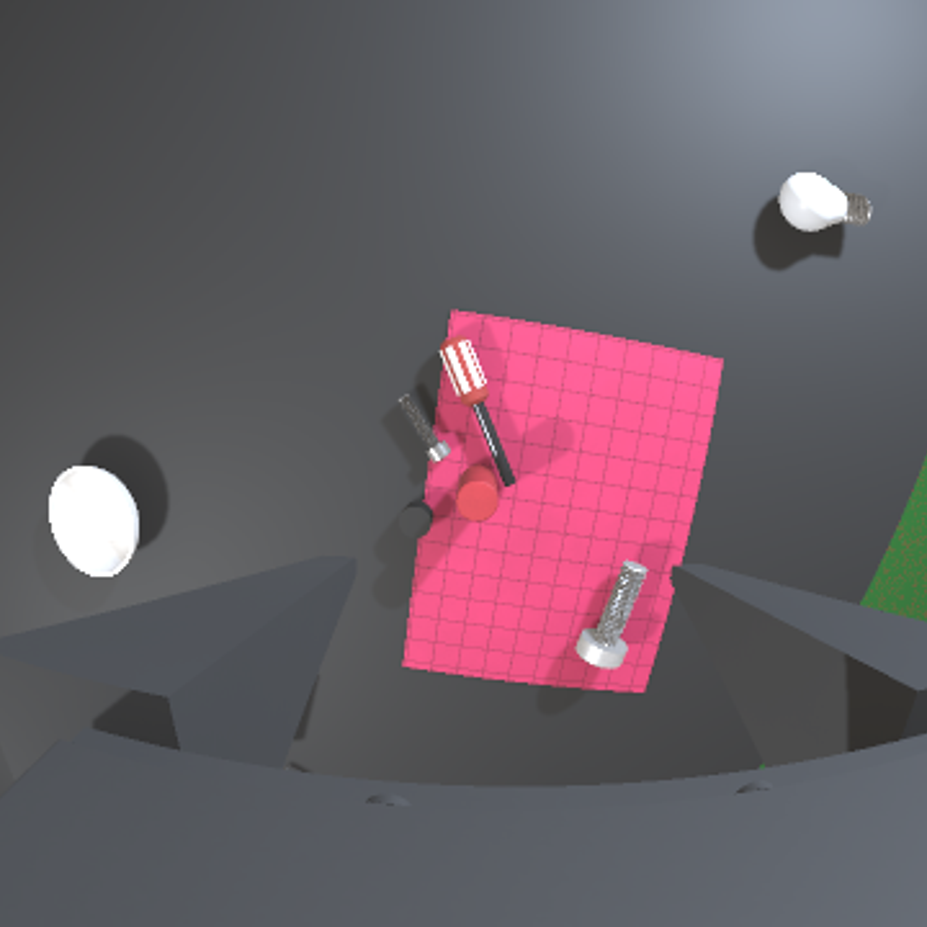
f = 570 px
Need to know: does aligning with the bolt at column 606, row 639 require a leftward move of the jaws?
No.
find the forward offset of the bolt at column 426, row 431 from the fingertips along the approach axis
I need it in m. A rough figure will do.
0.26 meters.
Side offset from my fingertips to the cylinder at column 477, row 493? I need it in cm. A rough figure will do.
Left by 1 centimeter.
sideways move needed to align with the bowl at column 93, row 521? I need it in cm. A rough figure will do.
Left by 34 centimeters.
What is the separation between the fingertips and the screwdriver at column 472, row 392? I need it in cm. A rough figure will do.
25 centimeters.
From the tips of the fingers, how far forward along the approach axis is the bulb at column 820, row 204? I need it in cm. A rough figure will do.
23 centimeters.
